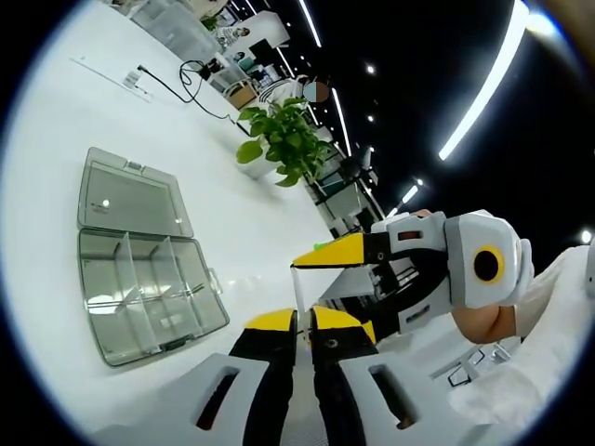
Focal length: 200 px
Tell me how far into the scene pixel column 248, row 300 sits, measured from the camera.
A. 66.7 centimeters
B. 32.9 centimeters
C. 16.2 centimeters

B

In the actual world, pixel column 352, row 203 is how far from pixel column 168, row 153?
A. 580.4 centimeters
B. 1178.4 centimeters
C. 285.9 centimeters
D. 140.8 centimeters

A

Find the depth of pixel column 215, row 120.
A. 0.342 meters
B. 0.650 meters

B

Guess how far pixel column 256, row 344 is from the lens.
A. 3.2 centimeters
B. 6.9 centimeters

B

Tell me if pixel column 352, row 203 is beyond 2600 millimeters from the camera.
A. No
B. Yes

B

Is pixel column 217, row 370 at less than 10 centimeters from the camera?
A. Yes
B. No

A

